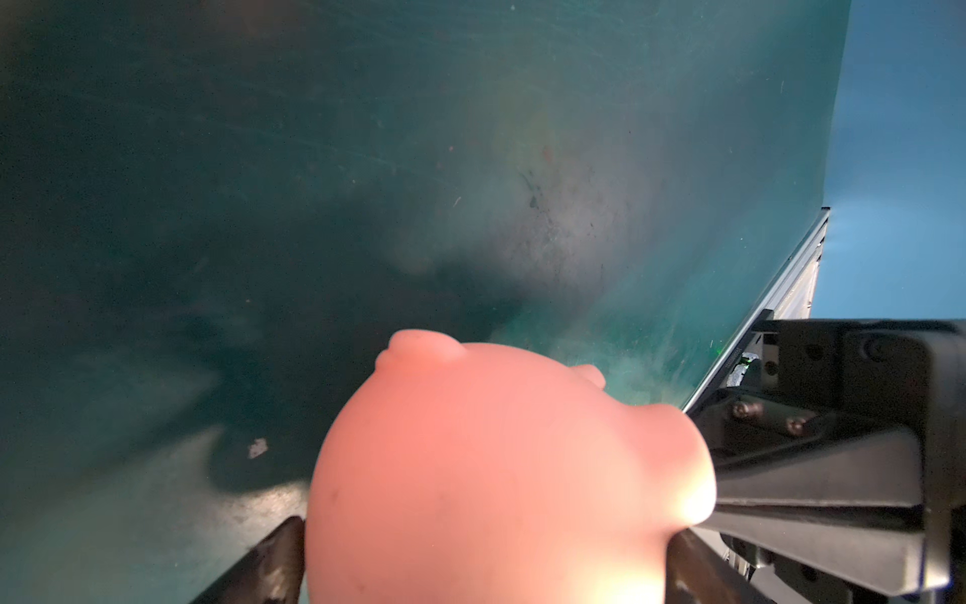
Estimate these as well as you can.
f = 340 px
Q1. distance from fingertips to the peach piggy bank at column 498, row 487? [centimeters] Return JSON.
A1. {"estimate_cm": 2.6}

